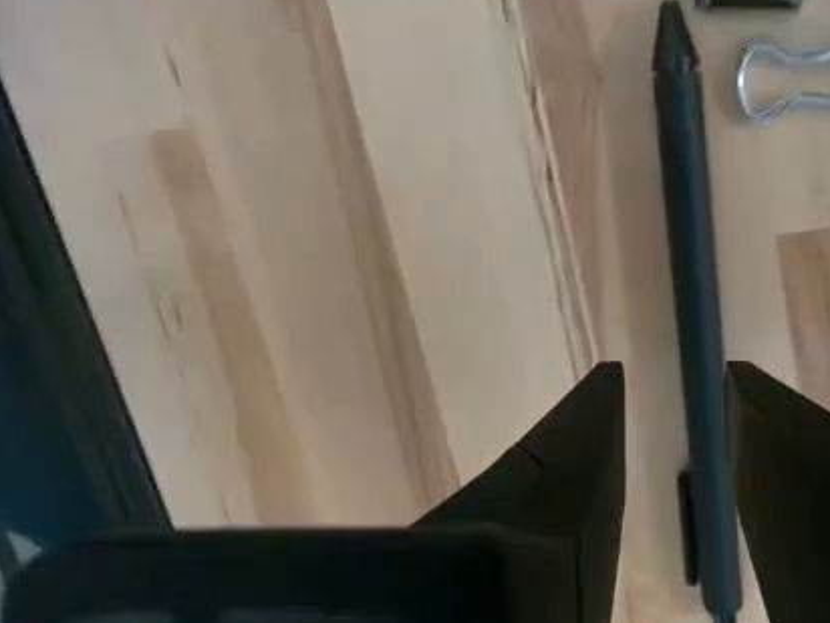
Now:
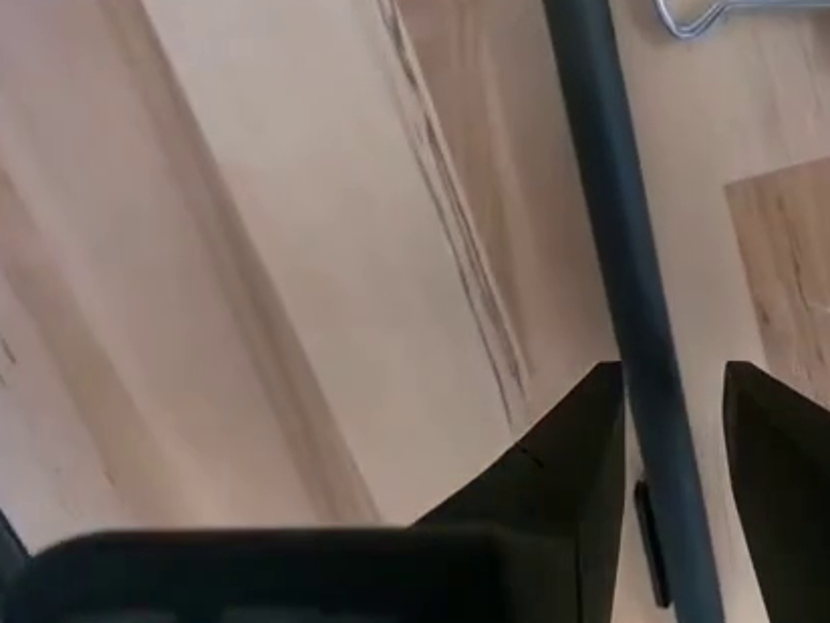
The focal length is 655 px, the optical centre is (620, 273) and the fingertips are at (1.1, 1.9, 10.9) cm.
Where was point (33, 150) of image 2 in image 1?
[231, 151]
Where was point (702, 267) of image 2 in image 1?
[752, 297]
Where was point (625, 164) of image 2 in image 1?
[700, 212]
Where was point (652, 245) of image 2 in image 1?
[716, 275]
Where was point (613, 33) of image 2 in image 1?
[702, 112]
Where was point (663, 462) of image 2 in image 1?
[705, 454]
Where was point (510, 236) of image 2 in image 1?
[601, 256]
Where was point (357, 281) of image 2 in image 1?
[471, 280]
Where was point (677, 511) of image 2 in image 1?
[712, 499]
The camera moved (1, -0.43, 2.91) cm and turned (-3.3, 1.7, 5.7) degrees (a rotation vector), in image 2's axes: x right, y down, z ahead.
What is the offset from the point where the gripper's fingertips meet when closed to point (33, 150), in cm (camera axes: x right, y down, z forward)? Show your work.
In image 1: (231, 151)
Lens distortion: small
Corrected for the turn = (231, 151) rotated by (3.3, -1.7, -5.7) degrees = (187, 151)
Parallax in x = 187 - 33 = 154 px
Pixels from centre = 187 - 620 = -433 px
Depth = (focal length * move right - pixels from centre * move ahead) / parallax = (655 * 1 - (-433) * 2.91) / 154 = (655 - (-1260.03)) / 154 = 1915.03 / 154 = 12.4 cm
Right of the camera ≈ -11.3 cm
Down from the camera ≈ -2.4 cm
From the fingertips = (right, down, depth) - fingertips = (-11.3, -2.4, 12.4) - (1.1, 1.9, 10.9) = (-12.4, -4.3, 1.5) cm
Would closing now pinch that exact spot? no
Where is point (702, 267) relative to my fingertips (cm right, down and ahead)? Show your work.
In image 1: (752, 297)
Lens distortion: small
Corrected for the turn = (752, 297) rotated by (3.3, -1.7, -5.7) degrees = (732, 247)
Parallax in x = 732 - 702 = 30 px
Pixels from centre = 732 - 620 = 112 px
Depth = (focal length * move right - pixels from centre * move ahead) / parallax = (655 * 1 - 112 * 2.91) / 30 = (655 - 325.92) / 30 = 329.08 / 30 = 11.0 cm
Right of the camera = (x - centre x) * depth / focal length = (702 - 620) * 11.0 / 655 = 1.4 cm
Down from the camera = (y - centre y) * depth / focal length = (267 - 273) * 11.0 / 655 = -0.1 cm
From the fingertips = (right, down, depth) - fingertips = (1.4, -0.1, 11.0) - (1.1, 1.9, 10.9) = (0.3, -2.0, 0.1) cm
Would closing now pinch that exact spot? maybe
